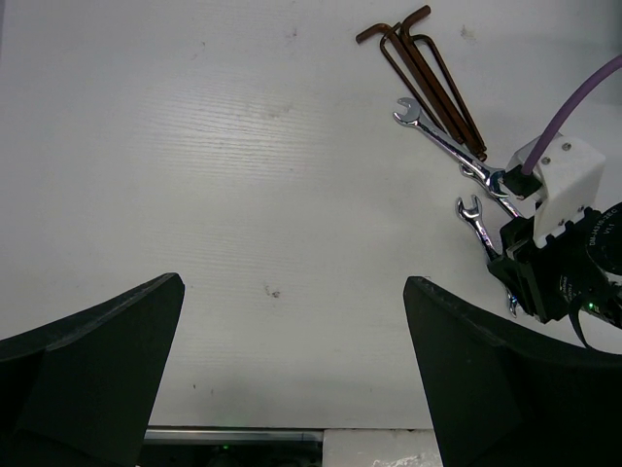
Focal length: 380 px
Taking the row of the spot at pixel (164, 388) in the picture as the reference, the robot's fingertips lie above it.
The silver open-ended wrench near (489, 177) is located 34.2 cm from the end effector's fingertips.
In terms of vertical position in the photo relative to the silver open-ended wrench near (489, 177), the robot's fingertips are further down.
